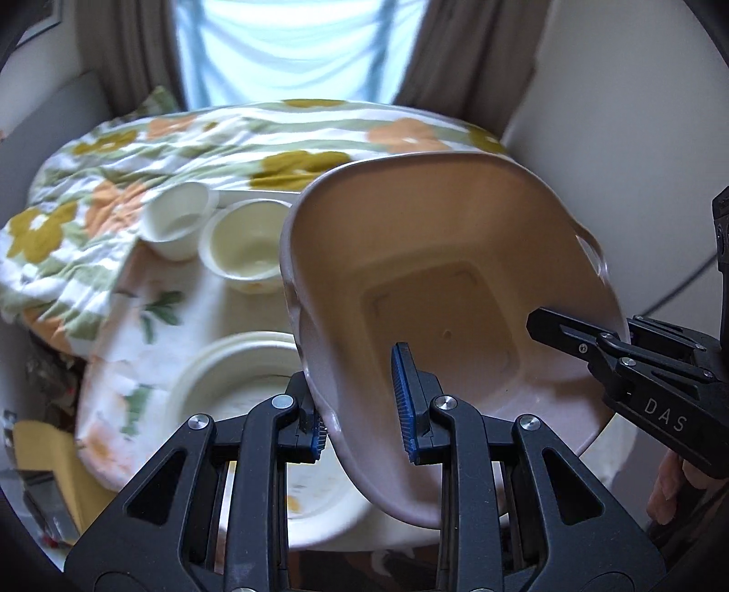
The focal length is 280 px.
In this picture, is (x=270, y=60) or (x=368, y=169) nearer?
(x=368, y=169)

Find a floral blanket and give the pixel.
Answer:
(137,150)

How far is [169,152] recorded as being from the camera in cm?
67.4

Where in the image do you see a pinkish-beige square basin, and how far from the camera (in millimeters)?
(438, 283), 165 millimeters

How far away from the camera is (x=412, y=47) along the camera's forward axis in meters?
0.870

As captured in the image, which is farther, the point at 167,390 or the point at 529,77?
the point at 529,77

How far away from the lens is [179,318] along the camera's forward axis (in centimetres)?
26.3

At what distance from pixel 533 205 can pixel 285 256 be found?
13.9 cm

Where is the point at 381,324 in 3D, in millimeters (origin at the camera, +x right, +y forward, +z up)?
(9, 151, -24)

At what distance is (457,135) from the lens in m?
0.948

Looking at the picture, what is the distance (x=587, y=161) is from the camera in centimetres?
67.1

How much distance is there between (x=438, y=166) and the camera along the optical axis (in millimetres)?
125

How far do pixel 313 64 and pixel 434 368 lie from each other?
1.433 meters

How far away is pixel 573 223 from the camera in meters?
0.125

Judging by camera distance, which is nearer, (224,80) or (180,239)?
(180,239)

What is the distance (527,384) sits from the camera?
0.143 metres

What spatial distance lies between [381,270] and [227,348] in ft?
0.496

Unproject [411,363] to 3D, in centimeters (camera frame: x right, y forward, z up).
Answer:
(1.8, 10.3, -3.2)

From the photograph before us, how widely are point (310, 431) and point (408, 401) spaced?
0.104 feet
